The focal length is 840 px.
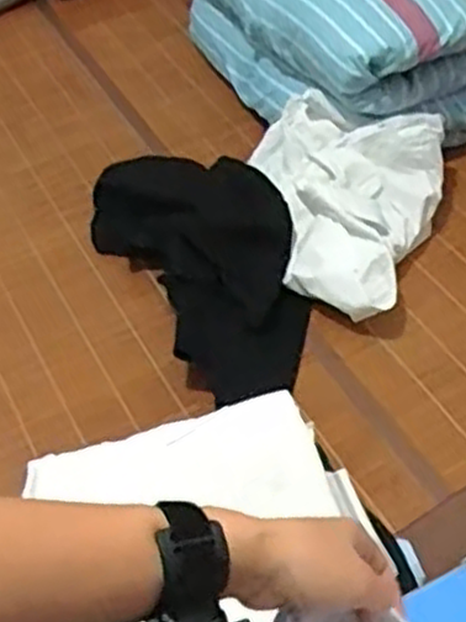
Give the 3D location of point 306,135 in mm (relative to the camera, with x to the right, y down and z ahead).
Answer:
(115, -276, 1314)

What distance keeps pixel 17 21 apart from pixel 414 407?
3.907ft

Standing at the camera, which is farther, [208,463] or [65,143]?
[65,143]

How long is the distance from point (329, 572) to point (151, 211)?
0.95 m

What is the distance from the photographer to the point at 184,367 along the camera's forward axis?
3.836 feet

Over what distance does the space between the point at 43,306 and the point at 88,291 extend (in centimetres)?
6.9

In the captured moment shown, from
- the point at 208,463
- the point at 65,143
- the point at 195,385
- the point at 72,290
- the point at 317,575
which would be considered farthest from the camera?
the point at 65,143

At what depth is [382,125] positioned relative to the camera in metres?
1.25

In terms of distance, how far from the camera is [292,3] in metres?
1.32

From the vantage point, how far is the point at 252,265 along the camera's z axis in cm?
125.5

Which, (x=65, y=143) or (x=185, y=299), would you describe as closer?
(x=185, y=299)

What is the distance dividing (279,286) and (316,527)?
759mm

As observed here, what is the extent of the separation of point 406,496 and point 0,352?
606mm

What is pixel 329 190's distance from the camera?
1245mm

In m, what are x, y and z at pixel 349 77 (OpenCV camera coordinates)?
(0.170, -0.342, 1.216)

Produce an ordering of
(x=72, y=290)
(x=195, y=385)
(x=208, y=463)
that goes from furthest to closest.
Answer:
(x=72, y=290), (x=195, y=385), (x=208, y=463)

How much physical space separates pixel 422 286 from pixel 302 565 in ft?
2.70

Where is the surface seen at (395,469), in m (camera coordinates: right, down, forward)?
(0.200, 0.195, 1.038)

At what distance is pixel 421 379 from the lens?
1.13 meters

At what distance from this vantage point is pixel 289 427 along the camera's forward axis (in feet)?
2.83

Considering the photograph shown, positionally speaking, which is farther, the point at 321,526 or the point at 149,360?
the point at 149,360

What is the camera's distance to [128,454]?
836 mm

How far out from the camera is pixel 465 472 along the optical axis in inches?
40.37
